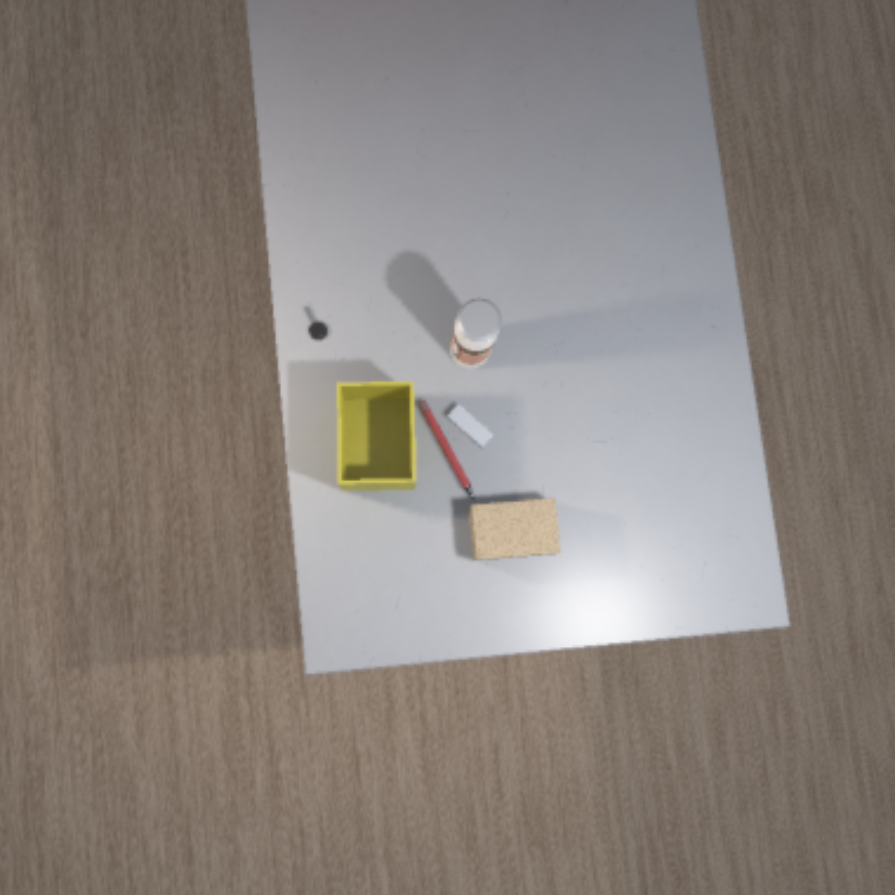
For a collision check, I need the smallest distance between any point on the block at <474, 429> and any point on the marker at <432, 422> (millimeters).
14
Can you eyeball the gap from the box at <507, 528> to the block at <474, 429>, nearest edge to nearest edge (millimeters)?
77
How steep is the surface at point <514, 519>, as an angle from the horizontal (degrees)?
0
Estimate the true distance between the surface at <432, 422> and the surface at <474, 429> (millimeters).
56
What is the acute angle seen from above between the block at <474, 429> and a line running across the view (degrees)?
42
